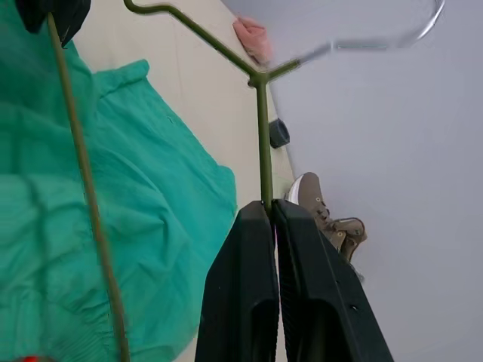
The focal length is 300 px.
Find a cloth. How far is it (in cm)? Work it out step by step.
Position in the image: (252, 35)
Edges: (242, 17), (268, 61)
Span in the image = √((268 − 242)² + (61 − 17)²) = 51 px
Real span ≈ 13.3 cm
Depth = focal length × real span / span in the image = 300 × 13.3 / 51 = 78.2 cm
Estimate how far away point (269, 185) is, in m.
0.10
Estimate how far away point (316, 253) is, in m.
0.07
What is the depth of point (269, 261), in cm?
6.7
